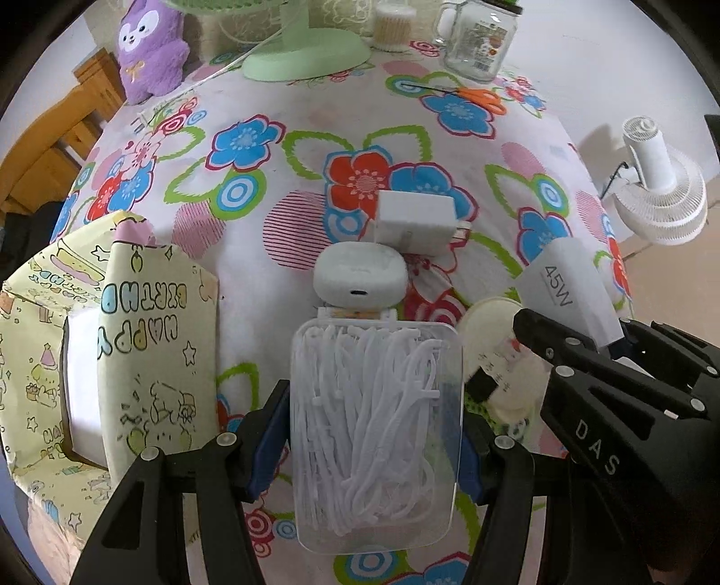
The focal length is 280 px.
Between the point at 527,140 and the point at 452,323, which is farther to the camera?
the point at 527,140

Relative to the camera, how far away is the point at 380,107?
0.22 metres

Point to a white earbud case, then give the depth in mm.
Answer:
[360,274], 144 mm

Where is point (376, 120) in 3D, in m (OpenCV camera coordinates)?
(0.013, -0.181, 0.212)

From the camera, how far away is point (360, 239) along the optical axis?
0.18 meters

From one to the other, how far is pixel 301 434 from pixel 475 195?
208mm

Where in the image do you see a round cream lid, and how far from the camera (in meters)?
(500, 360), 0.151 meters

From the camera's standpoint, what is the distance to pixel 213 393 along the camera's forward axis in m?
0.14

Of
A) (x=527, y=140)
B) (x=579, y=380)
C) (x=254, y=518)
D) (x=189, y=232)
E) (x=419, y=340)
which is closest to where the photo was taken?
(x=579, y=380)

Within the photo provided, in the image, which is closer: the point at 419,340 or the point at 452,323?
the point at 419,340

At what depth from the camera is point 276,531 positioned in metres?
0.14

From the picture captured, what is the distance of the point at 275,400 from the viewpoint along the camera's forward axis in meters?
0.09

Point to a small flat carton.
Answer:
(357,312)

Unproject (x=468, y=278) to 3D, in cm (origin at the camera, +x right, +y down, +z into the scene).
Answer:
(7.2, -2.4, 17.9)

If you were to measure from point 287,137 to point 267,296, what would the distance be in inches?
5.88

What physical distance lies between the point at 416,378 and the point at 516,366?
0.321 feet

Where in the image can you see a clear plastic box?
(376, 432)

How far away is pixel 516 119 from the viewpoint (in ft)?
0.76

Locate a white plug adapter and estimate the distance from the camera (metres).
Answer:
(416, 218), 0.147 metres

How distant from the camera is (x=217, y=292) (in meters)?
0.17

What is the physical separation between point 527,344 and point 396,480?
0.09 metres

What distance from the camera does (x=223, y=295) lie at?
169mm
